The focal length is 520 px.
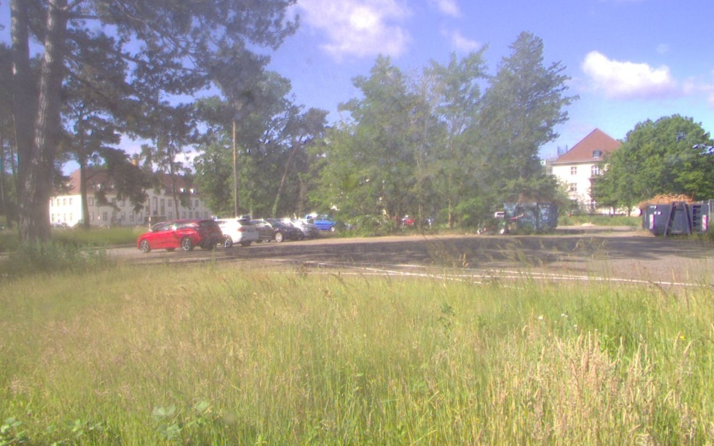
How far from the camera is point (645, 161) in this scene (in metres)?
72.1

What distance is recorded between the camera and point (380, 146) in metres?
34.0

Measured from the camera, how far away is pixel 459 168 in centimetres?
2726

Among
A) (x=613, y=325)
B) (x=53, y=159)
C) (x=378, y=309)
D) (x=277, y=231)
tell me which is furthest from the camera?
(x=277, y=231)

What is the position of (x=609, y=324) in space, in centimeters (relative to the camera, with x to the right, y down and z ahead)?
(201, 79, 439)

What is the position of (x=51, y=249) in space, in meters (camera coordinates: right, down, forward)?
(-6.77, 0.57, 10.93)

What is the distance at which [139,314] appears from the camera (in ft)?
20.2

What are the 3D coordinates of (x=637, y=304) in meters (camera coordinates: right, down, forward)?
(2.91, 0.82, 5.73)

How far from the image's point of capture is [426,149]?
32.2m

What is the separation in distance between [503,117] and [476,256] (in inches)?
604

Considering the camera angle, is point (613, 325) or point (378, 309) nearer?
point (613, 325)

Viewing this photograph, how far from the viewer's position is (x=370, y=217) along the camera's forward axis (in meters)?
33.7

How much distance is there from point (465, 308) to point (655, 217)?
1055 inches

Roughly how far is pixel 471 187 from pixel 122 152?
2823 centimetres

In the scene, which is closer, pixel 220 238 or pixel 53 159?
pixel 53 159

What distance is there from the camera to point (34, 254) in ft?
32.7

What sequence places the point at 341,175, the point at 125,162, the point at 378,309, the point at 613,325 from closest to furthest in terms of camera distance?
the point at 613,325 < the point at 378,309 < the point at 341,175 < the point at 125,162

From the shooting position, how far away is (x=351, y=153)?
32.2 meters

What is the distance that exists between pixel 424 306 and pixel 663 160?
7318 cm

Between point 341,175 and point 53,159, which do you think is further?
point 341,175

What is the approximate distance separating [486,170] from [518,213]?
10.00 ft

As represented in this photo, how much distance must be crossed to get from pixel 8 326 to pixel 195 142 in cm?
1385

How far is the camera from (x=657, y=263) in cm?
1434
